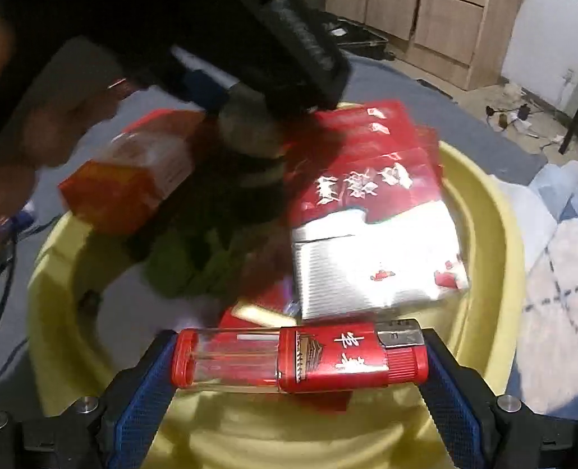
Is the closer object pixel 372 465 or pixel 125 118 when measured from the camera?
pixel 372 465

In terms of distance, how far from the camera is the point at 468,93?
140.7cm

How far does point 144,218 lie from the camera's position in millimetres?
180

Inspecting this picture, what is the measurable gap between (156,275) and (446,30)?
5.681 feet

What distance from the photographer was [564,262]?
0.196m

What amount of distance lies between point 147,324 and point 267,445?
8.4 cm

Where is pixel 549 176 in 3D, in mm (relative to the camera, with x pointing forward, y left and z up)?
(223, -214, 49)

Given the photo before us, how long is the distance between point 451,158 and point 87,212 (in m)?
0.219

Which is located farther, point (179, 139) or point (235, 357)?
point (179, 139)

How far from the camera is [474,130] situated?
12.21 inches

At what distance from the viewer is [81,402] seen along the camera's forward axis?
0.069m

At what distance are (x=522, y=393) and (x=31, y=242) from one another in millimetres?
372

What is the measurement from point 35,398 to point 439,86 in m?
1.742

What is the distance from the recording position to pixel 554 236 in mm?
209

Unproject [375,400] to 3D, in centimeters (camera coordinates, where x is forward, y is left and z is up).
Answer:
(13.3, -3.7, -7.2)

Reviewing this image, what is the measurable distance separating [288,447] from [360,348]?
64 mm

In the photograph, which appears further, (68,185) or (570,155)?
(570,155)

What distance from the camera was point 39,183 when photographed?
0.282 m

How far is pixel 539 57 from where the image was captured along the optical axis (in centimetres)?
129.3

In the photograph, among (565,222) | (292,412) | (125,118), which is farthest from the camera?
(125,118)

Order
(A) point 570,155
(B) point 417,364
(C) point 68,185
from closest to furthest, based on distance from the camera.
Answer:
(B) point 417,364 → (C) point 68,185 → (A) point 570,155

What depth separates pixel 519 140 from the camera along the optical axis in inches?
45.73

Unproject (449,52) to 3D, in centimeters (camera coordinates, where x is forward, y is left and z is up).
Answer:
(137.4, -77.4, 88.9)
